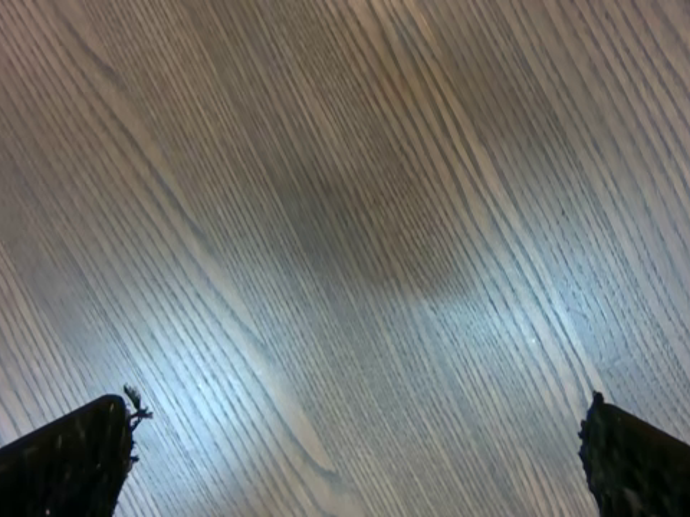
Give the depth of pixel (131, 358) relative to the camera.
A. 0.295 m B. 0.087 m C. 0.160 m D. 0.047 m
A.
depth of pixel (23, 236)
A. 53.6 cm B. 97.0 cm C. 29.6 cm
C.
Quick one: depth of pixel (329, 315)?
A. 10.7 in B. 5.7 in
A.
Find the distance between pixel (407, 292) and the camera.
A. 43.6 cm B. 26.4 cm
B.
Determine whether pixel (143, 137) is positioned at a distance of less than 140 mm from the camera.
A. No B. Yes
A.
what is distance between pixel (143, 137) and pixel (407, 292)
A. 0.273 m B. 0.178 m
B.
